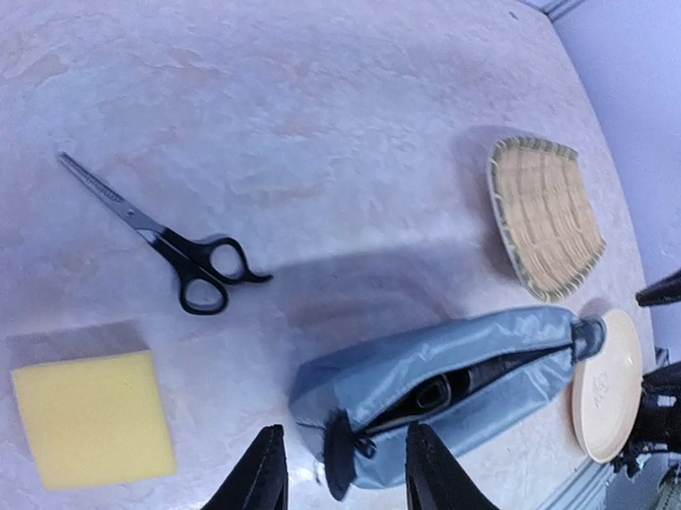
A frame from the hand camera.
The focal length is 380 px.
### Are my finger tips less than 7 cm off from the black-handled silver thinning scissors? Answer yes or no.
no

